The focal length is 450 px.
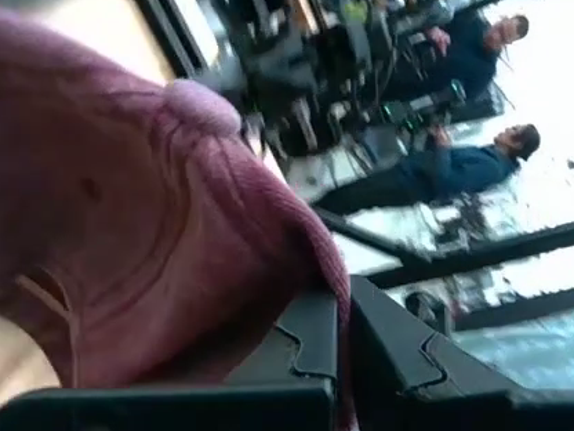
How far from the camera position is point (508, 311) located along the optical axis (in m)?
2.995

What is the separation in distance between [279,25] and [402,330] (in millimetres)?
456

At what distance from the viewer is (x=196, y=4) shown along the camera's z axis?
77.2cm

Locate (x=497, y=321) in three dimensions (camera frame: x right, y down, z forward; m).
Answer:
(1.447, 0.725, 2.979)

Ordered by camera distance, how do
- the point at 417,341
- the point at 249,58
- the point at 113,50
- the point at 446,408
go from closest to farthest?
the point at 446,408 → the point at 417,341 → the point at 249,58 → the point at 113,50

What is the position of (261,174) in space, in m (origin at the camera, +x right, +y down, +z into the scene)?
(-0.006, -0.010, 0.110)

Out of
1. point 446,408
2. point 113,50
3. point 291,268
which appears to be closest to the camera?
point 446,408

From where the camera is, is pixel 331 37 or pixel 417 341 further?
pixel 331 37

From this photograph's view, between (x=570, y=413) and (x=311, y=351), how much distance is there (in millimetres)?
38

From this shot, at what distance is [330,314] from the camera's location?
0.081m

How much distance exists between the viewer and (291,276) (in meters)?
0.114

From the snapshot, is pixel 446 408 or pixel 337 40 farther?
pixel 337 40

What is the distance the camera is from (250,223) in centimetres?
11.1

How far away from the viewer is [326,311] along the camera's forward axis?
3.25 inches

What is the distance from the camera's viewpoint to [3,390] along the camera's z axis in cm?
33.0

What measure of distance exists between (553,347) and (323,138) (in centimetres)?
275.2

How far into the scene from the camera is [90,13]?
1.761 feet

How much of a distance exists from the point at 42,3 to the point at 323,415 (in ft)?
1.824

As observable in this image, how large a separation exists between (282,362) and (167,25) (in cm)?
68.6

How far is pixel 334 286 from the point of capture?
0.312 ft

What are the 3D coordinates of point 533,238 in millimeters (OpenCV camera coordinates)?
(401, 37, 704)

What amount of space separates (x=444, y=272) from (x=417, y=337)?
0.720 metres

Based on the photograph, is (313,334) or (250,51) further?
(250,51)
